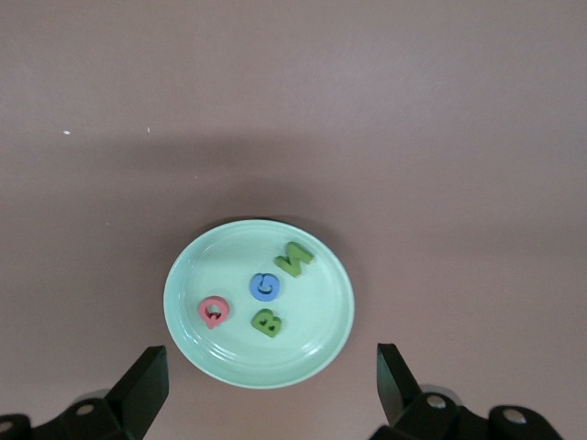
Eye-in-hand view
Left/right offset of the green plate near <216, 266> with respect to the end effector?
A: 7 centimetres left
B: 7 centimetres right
A
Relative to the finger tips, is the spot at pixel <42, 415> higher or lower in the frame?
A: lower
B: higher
A
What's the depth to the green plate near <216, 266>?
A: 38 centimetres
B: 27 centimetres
A
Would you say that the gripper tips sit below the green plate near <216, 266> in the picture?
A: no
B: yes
B
